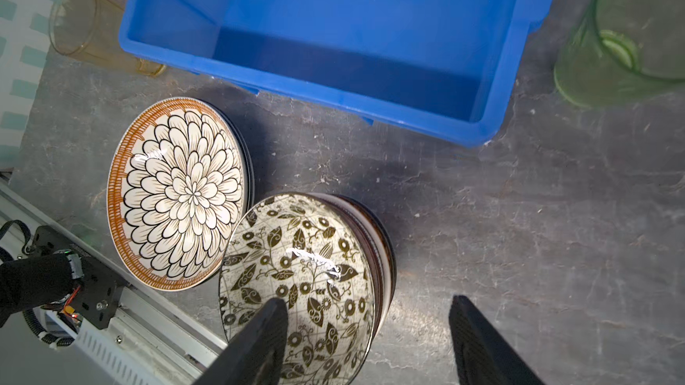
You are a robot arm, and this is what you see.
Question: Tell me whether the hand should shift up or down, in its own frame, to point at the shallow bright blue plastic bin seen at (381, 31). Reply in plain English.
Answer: To aim directly at the shallow bright blue plastic bin seen at (381, 31), the end effector must shift, in its own frame, up.

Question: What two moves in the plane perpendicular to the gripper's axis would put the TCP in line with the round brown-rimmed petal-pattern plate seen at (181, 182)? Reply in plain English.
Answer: Move the gripper 9.2 inches left and 3.1 inches down.

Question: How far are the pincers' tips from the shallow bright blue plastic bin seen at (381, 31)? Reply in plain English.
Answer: roughly 10.5 inches

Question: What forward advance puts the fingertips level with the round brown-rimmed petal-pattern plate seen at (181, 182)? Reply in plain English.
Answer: Approx. 9.0 inches.

